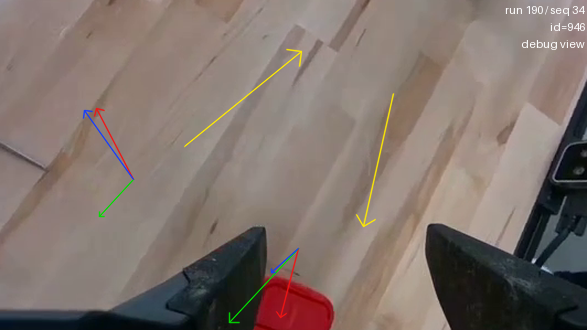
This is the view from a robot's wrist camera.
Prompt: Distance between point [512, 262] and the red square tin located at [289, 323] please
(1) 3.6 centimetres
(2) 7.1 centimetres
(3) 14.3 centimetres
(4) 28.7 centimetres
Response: 3

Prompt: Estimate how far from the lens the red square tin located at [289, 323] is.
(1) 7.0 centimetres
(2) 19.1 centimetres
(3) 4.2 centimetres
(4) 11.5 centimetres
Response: 2

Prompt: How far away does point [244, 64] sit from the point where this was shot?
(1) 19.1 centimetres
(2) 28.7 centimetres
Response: 2

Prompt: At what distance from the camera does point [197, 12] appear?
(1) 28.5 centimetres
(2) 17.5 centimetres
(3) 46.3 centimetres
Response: 1

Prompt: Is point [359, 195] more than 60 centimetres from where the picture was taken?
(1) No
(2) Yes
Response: 1

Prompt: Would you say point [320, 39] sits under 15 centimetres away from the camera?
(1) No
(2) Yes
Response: 1

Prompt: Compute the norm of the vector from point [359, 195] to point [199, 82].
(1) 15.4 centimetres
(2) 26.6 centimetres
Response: 1

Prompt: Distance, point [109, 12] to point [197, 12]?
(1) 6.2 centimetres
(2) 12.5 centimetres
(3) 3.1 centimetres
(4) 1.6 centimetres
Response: 1

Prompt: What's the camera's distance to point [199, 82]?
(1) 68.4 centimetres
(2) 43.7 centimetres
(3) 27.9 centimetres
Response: 3

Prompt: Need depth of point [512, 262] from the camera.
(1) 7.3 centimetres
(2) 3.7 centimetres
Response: 1

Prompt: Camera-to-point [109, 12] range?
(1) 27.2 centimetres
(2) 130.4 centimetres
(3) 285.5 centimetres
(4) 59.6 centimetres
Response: 1

